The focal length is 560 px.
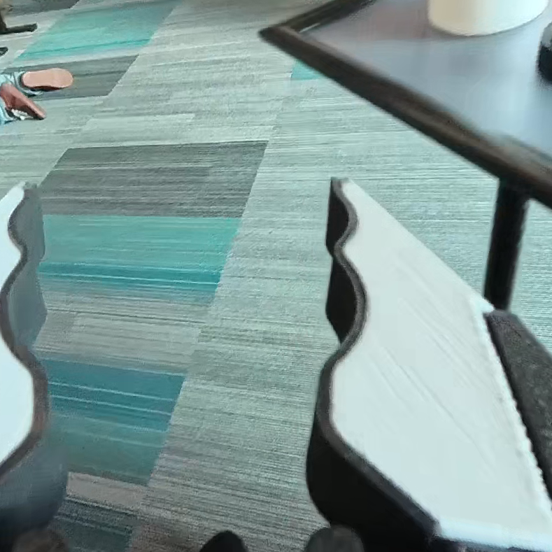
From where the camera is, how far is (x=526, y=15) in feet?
1.25

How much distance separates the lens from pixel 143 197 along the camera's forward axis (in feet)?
6.67

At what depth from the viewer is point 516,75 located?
1.130 ft

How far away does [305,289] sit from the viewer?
1622mm

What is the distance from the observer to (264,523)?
46.95 inches

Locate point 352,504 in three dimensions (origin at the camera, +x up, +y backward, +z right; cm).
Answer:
(-2.8, -7.5, 0.8)

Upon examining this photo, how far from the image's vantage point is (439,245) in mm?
1673

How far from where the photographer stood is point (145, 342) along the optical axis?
1557 millimetres

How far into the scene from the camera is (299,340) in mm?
1504

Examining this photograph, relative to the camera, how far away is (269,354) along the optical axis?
1483 millimetres
